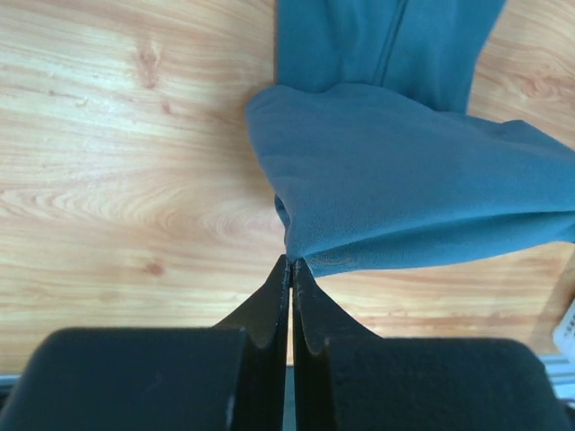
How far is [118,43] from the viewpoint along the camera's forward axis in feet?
0.805

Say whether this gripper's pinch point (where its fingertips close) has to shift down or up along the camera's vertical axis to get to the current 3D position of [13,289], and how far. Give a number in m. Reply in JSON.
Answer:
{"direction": "down", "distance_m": 0.038}

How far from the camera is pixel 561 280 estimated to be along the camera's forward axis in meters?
0.512

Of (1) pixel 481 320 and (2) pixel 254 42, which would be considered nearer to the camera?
(2) pixel 254 42

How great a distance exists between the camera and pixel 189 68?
0.869ft

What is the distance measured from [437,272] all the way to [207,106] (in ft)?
1.072

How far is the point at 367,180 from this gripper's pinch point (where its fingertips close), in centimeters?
6.0

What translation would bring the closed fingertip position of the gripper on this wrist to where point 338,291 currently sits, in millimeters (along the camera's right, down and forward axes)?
(51, 61, 242)

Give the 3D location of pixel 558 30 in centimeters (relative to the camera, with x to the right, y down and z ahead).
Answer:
(26.8, -19.0, 35.1)

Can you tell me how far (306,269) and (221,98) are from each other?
0.660 ft

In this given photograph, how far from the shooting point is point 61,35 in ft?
0.768

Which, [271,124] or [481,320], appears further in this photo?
[481,320]

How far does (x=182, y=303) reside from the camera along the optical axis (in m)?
0.337

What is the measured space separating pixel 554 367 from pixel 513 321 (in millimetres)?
182

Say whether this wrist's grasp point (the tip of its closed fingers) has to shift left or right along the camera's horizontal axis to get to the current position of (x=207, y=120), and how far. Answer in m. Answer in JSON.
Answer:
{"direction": "left", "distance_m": 0.069}

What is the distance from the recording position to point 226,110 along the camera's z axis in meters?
0.284

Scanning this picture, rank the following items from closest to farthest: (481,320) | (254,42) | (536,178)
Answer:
(536,178)
(254,42)
(481,320)

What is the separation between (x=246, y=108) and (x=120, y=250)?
16.2cm

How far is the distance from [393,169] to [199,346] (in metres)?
0.167

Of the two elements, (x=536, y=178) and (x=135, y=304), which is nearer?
(x=536, y=178)

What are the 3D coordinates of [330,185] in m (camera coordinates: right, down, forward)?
(0.018, -0.016, 0.170)

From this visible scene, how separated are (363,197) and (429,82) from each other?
20.7cm

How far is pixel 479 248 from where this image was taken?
185 millimetres

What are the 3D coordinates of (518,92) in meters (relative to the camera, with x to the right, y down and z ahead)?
(0.237, -0.133, 0.364)

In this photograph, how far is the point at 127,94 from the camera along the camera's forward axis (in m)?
0.259

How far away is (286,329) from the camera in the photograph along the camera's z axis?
0.247 ft

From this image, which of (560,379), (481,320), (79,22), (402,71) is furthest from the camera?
(560,379)
